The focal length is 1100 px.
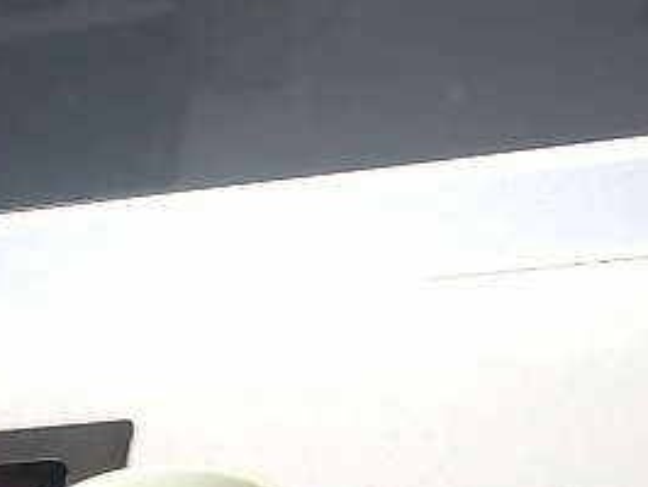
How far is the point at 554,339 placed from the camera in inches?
19.70

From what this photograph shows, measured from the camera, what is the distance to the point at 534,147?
55.6 centimetres

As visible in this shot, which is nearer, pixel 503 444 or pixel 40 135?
pixel 503 444

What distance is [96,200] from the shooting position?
55.7 cm

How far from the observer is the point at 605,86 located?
0.546 metres

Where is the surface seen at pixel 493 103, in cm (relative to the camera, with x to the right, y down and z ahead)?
(8.0, -6.7, 54.7)

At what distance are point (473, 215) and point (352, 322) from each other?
0.259 ft

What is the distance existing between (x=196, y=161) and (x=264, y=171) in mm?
35

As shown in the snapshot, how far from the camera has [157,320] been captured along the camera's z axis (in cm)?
55.0

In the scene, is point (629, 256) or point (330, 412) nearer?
point (330, 412)

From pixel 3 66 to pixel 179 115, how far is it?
0.089 metres

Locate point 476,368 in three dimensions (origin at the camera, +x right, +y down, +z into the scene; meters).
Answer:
(0.064, 0.053, 0.484)

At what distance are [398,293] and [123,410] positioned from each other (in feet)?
0.493

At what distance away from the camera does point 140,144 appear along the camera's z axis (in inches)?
21.52

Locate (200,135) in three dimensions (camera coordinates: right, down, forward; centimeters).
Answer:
(-6.1, -5.4, 54.6)

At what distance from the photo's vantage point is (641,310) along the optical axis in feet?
1.689

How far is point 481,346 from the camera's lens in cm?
50.0

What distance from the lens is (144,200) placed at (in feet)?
1.800

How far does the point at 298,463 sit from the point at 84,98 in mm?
215

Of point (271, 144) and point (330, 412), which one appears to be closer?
point (330, 412)

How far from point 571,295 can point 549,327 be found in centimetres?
2.9
